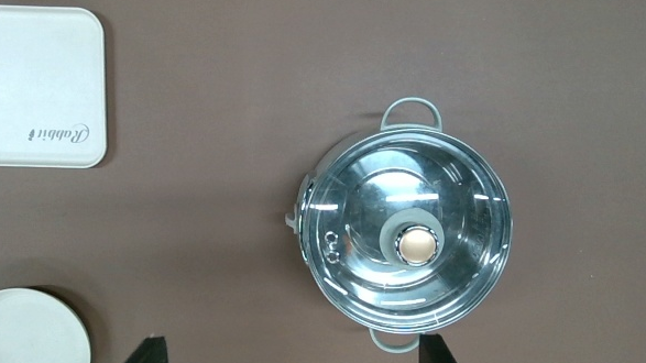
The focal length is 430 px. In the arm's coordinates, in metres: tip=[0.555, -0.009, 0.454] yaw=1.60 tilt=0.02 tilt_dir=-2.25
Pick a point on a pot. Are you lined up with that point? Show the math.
Pot: at (401, 221)
Going straight down, the gripper lands at: (315, 208)
Error right in the image ≈ 0.094 m
Error up in the image ≈ -0.009 m
Image right, in the arm's axes = (cos(yaw), sin(yaw)) = (cos(1.60), sin(1.60)) = (-0.029, 1.000)
Image up, in the arm's axes = (-sin(yaw), cos(yaw)) = (-1.000, -0.029)
Move = error right × image right + error up × image up = 0.094 × (-0.029, 1.000) + (-0.009) × (-1.000, -0.029) = (0.006, 0.094) m
Goal = tip + move = (0.555, -0.009) + (0.006, 0.094) = (0.561, 0.085) m
Length of the move = √(0.006² + 0.094²) = 0.094 m
Lined up (within 0.02 m)? 0.094 ≥ 0.02, so no
